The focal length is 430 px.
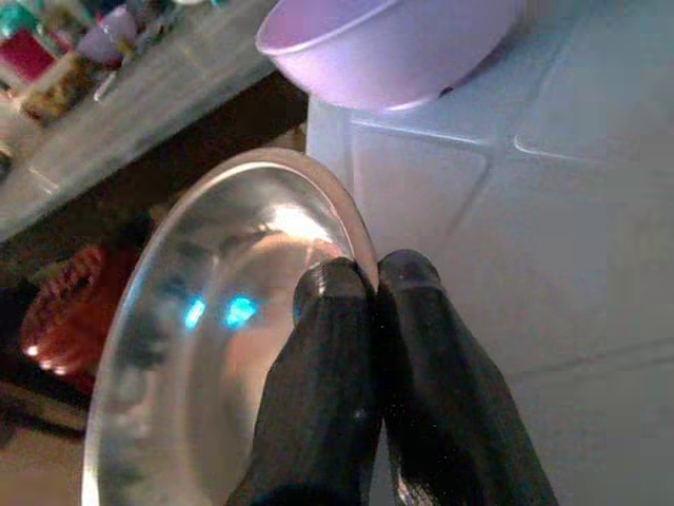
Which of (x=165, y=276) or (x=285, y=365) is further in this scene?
(x=165, y=276)

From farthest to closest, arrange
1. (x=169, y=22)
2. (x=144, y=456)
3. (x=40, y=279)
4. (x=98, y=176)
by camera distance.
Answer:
(x=40, y=279)
(x=169, y=22)
(x=98, y=176)
(x=144, y=456)

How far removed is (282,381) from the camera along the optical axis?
63 millimetres

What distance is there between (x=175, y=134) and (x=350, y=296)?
0.394 meters

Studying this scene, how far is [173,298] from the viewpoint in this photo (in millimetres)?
180

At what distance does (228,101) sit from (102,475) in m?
0.323

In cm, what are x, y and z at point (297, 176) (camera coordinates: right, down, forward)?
(-1.1, -2.1, 12.5)

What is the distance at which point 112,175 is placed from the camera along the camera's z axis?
1.504 ft

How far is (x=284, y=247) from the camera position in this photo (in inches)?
6.48

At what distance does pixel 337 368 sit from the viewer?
0.203ft

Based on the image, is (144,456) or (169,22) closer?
(144,456)

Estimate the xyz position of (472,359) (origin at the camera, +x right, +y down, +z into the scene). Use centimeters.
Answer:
(2.1, 1.7, 6.3)

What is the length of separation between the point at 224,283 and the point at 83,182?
1.253 ft

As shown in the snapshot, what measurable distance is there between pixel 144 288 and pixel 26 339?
2.953ft

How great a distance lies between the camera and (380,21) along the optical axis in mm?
169

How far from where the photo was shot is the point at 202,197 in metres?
0.164

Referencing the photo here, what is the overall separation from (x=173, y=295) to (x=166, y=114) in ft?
1.038

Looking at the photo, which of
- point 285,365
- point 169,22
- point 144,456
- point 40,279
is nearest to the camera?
point 285,365

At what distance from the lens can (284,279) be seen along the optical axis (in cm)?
16.6

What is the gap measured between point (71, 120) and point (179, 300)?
0.746 meters

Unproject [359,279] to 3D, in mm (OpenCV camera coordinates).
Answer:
(5, 6, 86)

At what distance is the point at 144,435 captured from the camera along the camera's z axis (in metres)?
0.167

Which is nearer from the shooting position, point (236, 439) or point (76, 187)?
point (236, 439)
